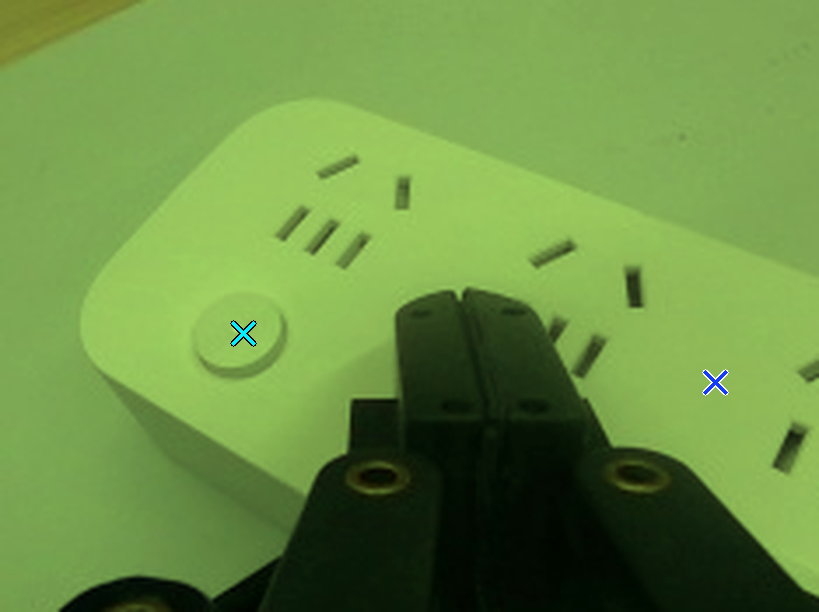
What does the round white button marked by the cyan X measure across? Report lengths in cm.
about 1.6 centimeters
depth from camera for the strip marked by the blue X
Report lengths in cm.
about 11.1 centimeters
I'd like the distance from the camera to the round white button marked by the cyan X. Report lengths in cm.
about 12.4 centimeters
